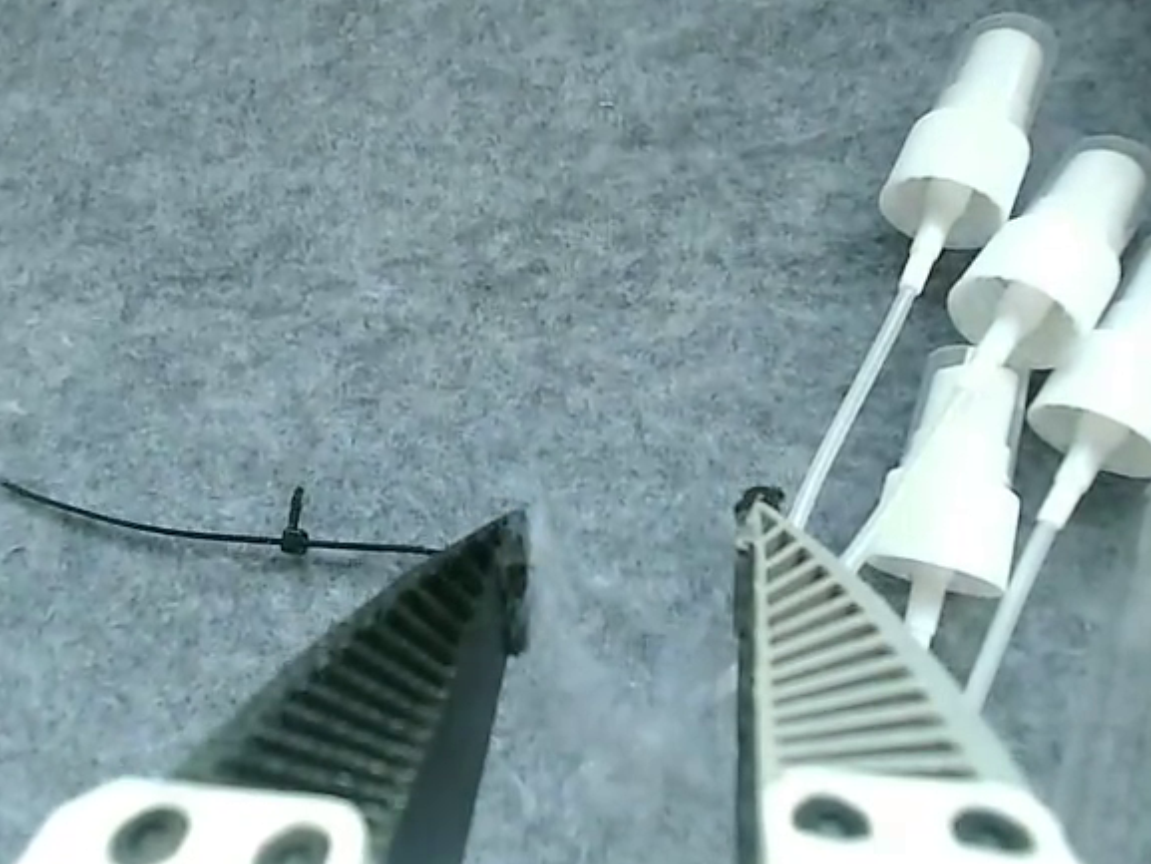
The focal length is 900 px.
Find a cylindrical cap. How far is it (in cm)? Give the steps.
Location: (1000, 72)
Endpoints: (959, 53), (1044, 82)
Span in the image = sqrt((1044 - 959)^2 + (82 - 53)^2) = 90 px
Physical span: about 1.7 cm
Depth = focal length * physical span / span in the image = 900 * 1.7 / 90 = 17.0 cm
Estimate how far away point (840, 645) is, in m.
0.096
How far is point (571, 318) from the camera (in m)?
0.192
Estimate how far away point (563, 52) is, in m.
0.206
